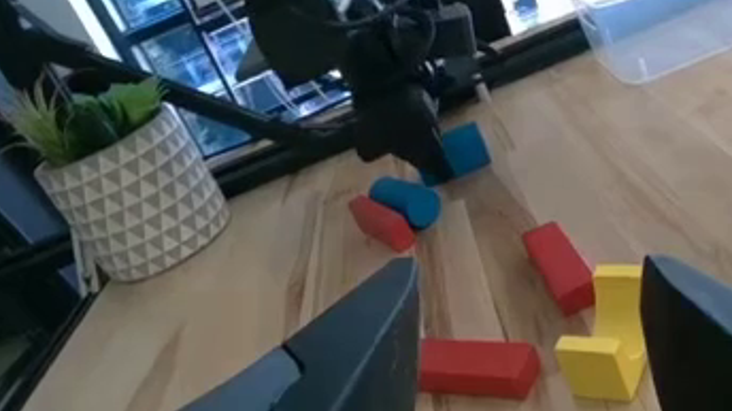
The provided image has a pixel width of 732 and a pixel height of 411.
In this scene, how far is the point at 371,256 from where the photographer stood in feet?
1.729

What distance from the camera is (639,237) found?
1.292 ft

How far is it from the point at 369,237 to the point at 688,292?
47.3 centimetres

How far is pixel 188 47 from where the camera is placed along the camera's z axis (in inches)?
143.16

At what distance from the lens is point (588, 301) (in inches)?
14.28

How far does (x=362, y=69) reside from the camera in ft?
1.642

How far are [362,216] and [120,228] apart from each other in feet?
0.800

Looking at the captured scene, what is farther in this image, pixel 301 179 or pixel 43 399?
pixel 301 179

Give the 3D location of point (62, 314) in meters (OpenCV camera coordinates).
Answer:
(-0.287, 0.103, 0.719)

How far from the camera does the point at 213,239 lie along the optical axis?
70.0 cm

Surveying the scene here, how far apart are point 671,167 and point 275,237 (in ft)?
1.154

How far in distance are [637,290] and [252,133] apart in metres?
0.538

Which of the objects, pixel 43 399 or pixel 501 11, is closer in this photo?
pixel 43 399

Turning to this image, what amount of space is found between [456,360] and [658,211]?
161mm

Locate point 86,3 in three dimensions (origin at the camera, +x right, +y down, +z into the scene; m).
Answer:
(-1.375, -1.013, 3.611)

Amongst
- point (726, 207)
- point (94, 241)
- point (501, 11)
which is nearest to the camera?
point (726, 207)

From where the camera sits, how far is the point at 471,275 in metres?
0.441

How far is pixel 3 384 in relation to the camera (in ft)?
2.000

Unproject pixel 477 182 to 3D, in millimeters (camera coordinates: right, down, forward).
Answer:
(92, -19, 554)

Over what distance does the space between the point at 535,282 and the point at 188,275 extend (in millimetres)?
355

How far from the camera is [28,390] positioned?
58.4 cm

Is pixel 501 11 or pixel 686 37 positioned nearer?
pixel 686 37

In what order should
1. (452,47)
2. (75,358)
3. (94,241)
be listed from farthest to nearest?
1. (94,241)
2. (75,358)
3. (452,47)
